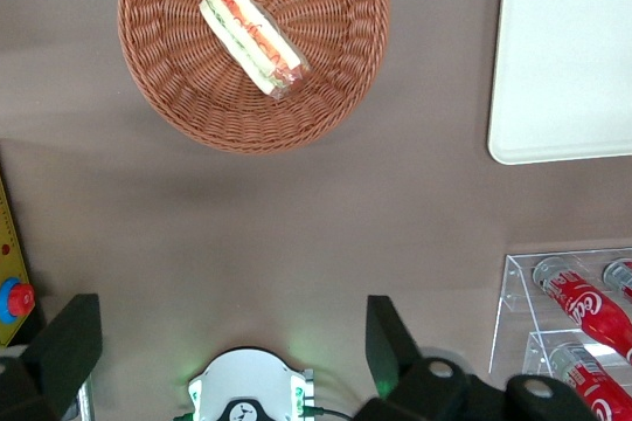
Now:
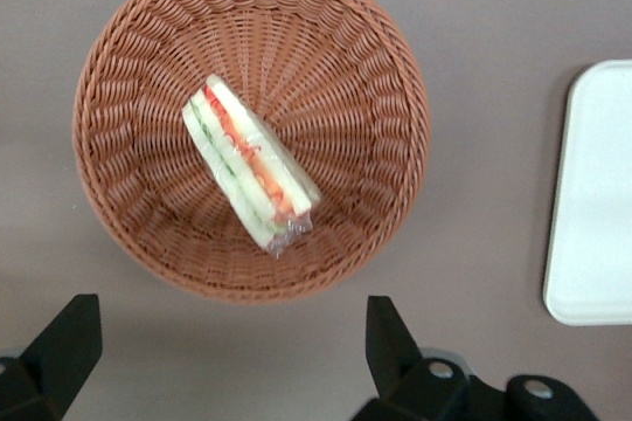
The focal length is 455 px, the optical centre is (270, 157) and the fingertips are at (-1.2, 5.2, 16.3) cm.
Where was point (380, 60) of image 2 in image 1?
out of view
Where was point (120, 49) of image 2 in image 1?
out of view
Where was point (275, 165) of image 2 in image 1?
[273, 36]
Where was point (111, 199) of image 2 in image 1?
[150, 78]
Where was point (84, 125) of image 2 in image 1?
[127, 20]
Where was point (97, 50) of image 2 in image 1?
out of view
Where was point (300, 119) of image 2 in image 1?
[291, 8]
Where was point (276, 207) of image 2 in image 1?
[275, 65]
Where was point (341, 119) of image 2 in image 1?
[323, 7]
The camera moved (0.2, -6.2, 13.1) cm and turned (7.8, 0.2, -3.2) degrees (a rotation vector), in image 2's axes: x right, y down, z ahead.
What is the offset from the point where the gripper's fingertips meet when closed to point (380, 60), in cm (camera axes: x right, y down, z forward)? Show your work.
Match in image 1: out of view, so can't triangulate
Depth ≈ 36.9 cm
Right of the camera = (x − centre x) × depth / focal length = (380 − 270) × 36.9 / 455 = 8.9 cm
Down from the camera = (y − centre y) × depth / focal length = (60 − 157) × 36.9 / 455 = -7.9 cm
Offset = (right, down, depth) − fingertips = (8.9, -7.9, 36.9) − (-1.2, 5.2, 16.3) = (10.1, -13.1, 20.6) cm
If I closed now, would that point be between the fingertips? no
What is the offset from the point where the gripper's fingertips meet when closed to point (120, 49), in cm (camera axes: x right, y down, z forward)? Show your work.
Match in image 1: out of view, so can't triangulate
Depth ≈ 36.5 cm
Right of the camera = (x − centre x) × depth / focal length = (120 − 270) × 36.5 / 455 = -12.0 cm
Down from the camera = (y − centre y) × depth / focal length = (49 − 157) × 36.5 / 455 = -8.7 cm
Offset = (right, down, depth) − fingertips = (-12.0, -8.7, 36.5) − (-1.2, 5.2, 16.3) = (-10.8, -13.9, 20.2) cm
If I closed now, would that point be between the fingertips? no
